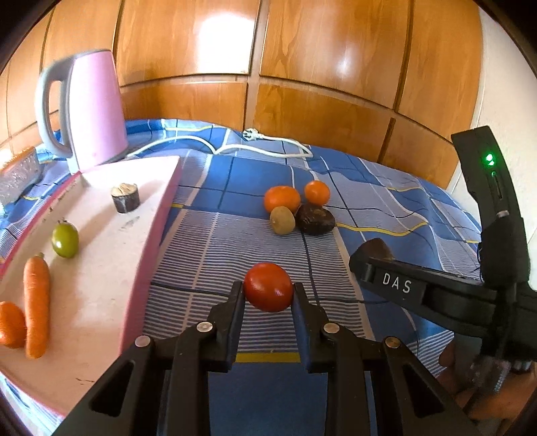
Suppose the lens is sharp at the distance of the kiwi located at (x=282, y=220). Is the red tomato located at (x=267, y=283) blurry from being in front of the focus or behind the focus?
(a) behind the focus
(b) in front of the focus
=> (b)
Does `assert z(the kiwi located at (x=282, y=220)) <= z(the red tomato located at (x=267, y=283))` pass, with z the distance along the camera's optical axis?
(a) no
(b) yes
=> (a)
